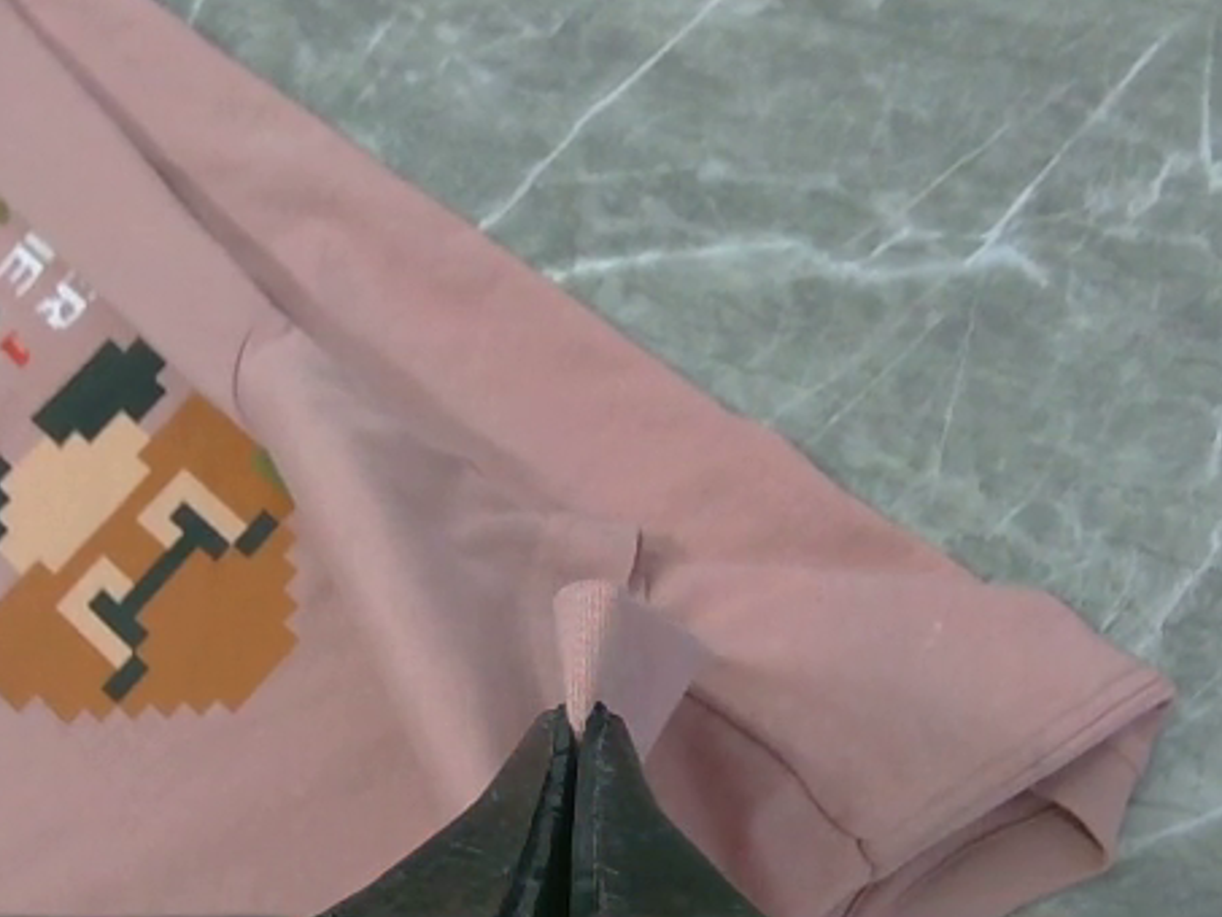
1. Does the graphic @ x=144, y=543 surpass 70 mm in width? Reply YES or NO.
YES
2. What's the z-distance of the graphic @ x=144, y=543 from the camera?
30.8 cm
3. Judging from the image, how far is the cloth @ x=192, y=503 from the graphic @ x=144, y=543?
1.8 cm
